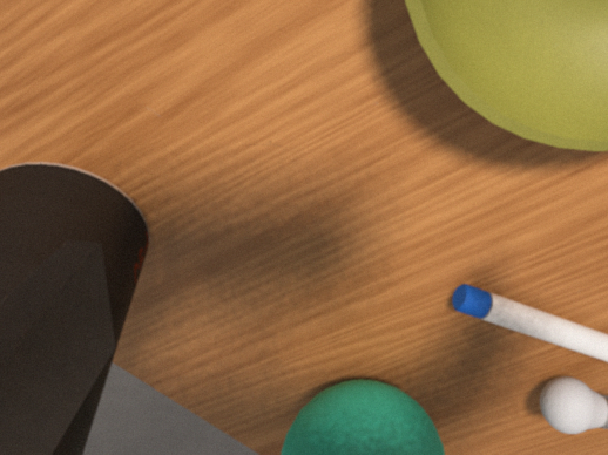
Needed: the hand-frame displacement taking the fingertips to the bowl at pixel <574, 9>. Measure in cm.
4.5 to the right, 4.2 up, 6.7 forward
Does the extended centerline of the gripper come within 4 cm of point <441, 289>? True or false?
false
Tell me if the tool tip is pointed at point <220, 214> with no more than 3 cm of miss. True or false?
false
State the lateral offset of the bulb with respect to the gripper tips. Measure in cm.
8.4 to the right
